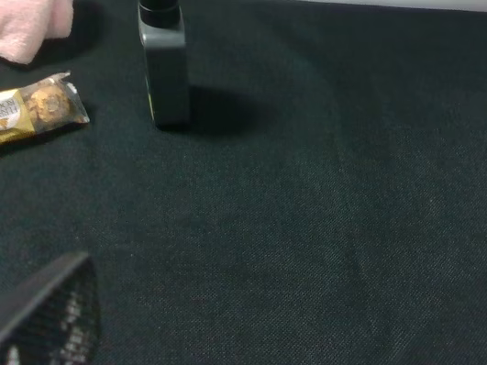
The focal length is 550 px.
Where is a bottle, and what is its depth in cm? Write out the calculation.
Pixel: (161, 30)
Edge pixels: (144, 47), (185, 43)
Apparent size = sqrt((185 - 144)**2 + (47 - 43)**2) = 41 px
Physical size ~ 3.3 cm
Distance from the camera = focal length * physical size / apparent size = 550 * 3.3 / 41 = 44.3 cm
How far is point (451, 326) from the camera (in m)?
0.408
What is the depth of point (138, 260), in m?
0.422
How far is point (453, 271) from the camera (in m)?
0.440
